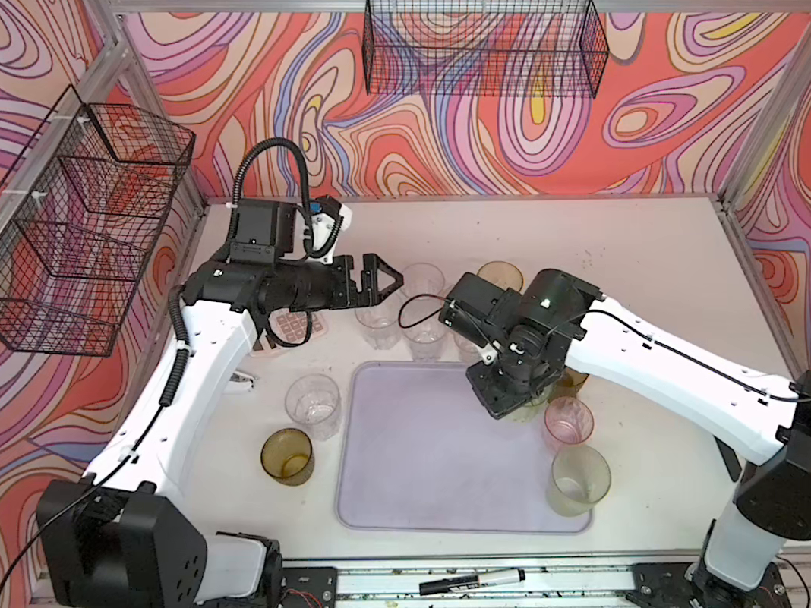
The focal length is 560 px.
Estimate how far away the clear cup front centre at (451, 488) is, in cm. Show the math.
Actual span ≈ 8.6 cm
Opposite edges: (430, 466), (472, 509)
Apparent span = √((472 - 430)² + (509 - 466)²) = 60 px
Depth = focal length × actual span / apparent span = 560 × 8.6 / 60 = 80.3 cm
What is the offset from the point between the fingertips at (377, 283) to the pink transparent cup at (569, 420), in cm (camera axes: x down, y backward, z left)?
22.4, -10.6, -29.6
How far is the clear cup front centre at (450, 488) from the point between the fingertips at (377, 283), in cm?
33.4
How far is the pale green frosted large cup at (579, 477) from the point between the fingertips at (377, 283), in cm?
42.2
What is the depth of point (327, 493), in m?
0.843
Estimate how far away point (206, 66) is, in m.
1.013
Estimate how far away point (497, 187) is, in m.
1.264
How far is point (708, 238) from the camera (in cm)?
118.8
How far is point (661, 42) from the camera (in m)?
1.007
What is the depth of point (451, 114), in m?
1.117
